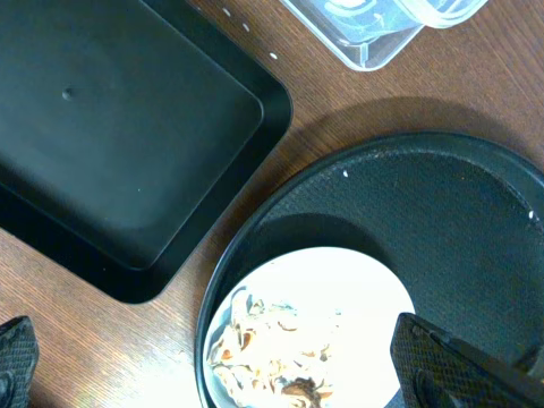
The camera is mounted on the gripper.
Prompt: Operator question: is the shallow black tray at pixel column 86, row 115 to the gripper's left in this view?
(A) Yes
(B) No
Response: A

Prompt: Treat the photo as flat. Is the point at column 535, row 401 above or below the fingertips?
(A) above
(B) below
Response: B

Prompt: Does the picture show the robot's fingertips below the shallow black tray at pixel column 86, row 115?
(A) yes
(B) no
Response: A

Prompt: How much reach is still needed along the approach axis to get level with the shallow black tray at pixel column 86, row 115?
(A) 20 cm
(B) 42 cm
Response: A

